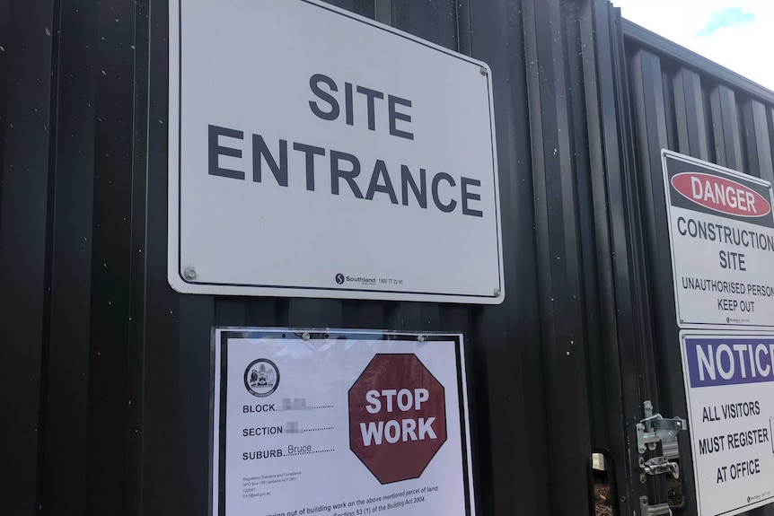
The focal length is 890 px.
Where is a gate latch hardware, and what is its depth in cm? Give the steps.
Location: (656, 429)
Opposite edges: (637, 436), (683, 419)
Span in pixels = sqrt((683 - 637)^2 + (436 - 419)^2) = 49 px
Real span ≈ 7.0 cm
Depth = focal length * real span / span in pixels = 890 * 7.0 / 49 = 127.1 cm
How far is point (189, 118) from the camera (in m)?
0.898
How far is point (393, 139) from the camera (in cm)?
103.3
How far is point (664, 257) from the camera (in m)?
1.375
